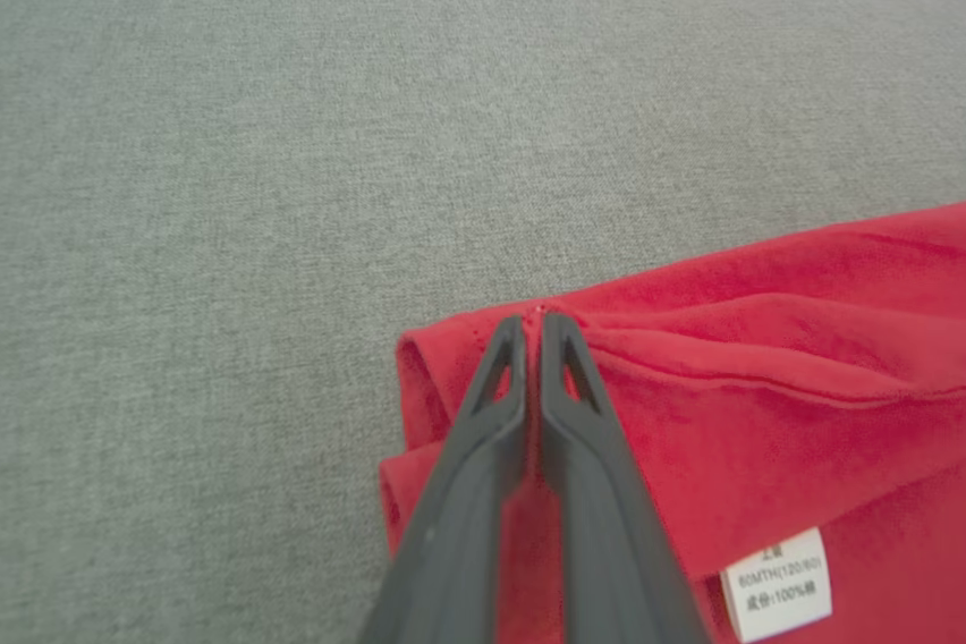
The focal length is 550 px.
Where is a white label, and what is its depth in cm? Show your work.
Position in the image: (777, 581)
Edges: (766, 549), (792, 628)
Span in the image = sqrt((792 - 766)^2 + (628 - 549)^2) = 83 px
Physical span ≈ 1.6 cm
Depth = focal length * physical span / span in the image = 550 * 1.6 / 83 = 10.6 cm
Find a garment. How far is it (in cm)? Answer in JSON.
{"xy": [847, 365], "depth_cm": 12.9}
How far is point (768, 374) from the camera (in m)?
0.123
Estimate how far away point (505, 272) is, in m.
0.151
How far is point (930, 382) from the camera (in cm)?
13.0
